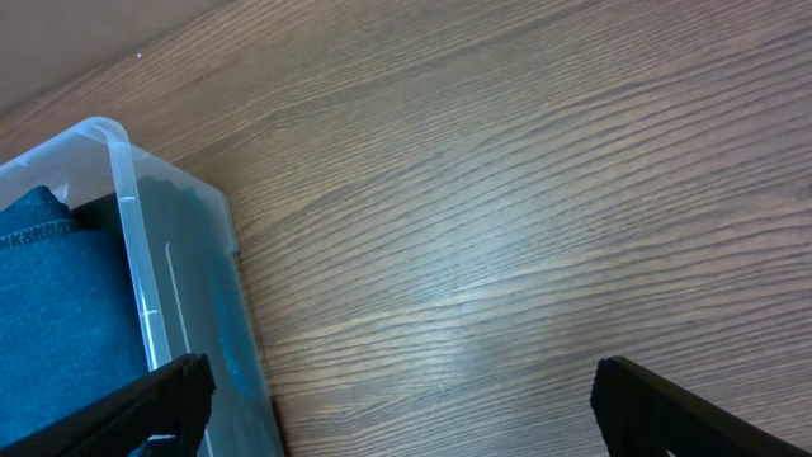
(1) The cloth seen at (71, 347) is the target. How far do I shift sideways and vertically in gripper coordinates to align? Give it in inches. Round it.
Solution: Left: 9 inches, down: 5 inches.
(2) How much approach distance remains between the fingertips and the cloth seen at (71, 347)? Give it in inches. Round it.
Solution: 6 inches.
